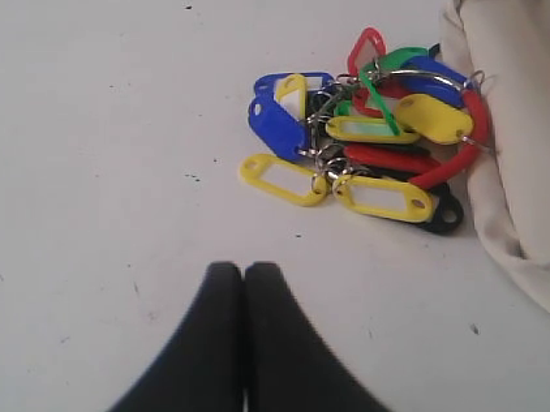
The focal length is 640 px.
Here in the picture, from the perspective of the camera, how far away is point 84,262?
0.950 feet

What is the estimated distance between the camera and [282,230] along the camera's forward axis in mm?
302

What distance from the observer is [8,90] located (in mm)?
375

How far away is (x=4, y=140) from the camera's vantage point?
1.134 feet

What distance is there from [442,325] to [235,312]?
0.189 meters

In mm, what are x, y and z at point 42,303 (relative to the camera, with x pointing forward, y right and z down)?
(276, -100, 41)

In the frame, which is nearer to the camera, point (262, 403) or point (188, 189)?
point (262, 403)

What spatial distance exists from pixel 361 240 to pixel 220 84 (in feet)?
0.453

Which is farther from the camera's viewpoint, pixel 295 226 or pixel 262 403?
pixel 295 226

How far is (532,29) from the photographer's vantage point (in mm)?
352

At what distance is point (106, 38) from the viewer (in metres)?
0.412

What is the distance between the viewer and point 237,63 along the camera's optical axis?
15.36 inches

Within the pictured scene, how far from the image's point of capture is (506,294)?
0.279 m

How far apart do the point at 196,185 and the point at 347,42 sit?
150mm

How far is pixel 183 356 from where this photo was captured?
0.086 meters

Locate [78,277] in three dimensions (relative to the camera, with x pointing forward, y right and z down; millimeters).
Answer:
(285, -87, 31)

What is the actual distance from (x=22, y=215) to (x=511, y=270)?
0.726ft

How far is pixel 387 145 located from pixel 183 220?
4.23 inches

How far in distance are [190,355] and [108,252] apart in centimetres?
21.8

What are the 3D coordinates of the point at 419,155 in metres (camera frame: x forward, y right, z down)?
(0.316, 0.070, -0.025)

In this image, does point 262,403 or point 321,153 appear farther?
point 321,153
